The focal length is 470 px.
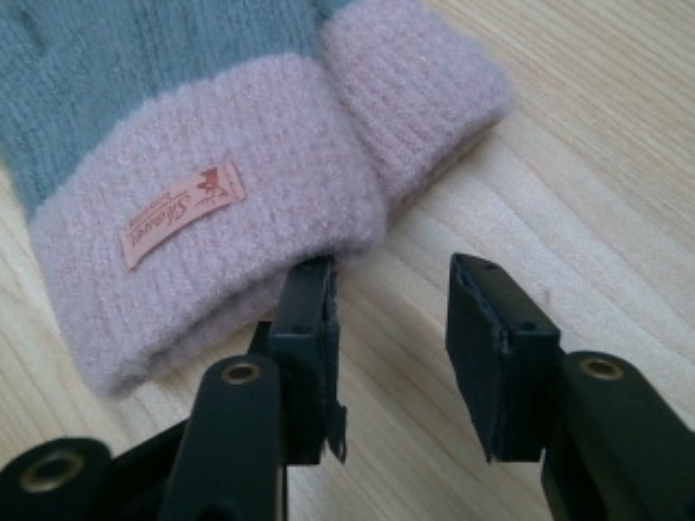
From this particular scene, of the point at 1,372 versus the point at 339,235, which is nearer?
the point at 339,235

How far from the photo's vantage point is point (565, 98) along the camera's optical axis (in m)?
0.138

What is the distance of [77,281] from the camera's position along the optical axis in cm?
11.5

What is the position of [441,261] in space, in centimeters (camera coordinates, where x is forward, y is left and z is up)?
(12.8, -2.6, 0.0)

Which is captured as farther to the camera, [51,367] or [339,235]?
[51,367]

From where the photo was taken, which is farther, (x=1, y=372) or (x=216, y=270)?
(x=1, y=372)

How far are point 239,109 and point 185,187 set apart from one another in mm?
23

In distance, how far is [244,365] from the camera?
7.0 centimetres

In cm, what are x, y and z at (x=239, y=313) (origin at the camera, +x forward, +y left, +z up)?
(10.0, 2.3, -1.1)

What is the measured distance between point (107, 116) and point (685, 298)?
0.521 feet

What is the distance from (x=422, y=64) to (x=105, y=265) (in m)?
0.095

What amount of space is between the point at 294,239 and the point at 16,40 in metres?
0.105

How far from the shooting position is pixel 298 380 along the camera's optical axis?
0.071 meters

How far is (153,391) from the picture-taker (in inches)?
4.78

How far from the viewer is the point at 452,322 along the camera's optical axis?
0.095 meters

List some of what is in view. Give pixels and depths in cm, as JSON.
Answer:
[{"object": "pink cuffs", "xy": [218, 250], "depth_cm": 10.4}]

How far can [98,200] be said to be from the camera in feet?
0.381

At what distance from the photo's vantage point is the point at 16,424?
0.121m
